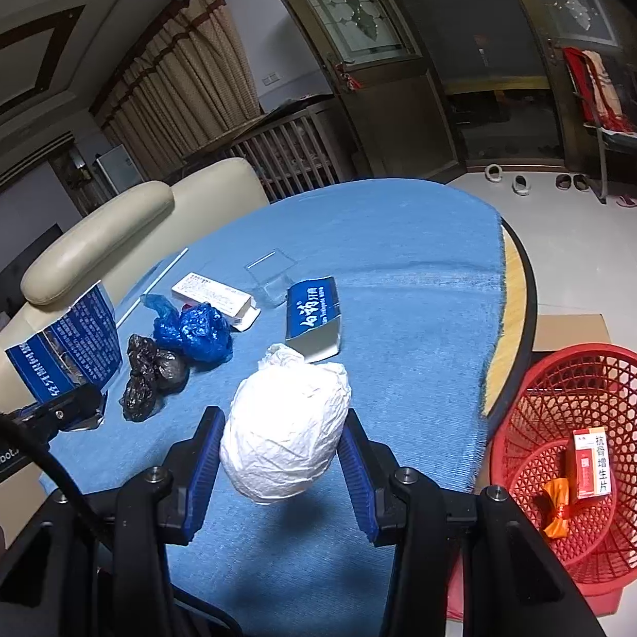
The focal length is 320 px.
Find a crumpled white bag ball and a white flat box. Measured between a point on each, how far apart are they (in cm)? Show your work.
Crumpled white bag ball: pixel (287, 431), depth ≈ 10.0 cm
White flat box: pixel (215, 297), depth ≈ 40.4 cm
Offset across the image ≈ 10.9 cm
Depth offset = 40.4 - 10.0 = 30.4 cm
Distance = √(offset across the image² + depth offset²) = √(10.9² + 30.4²) = 32.3 cm
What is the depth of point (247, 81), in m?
2.367
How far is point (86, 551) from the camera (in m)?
0.054
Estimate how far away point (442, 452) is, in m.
0.178
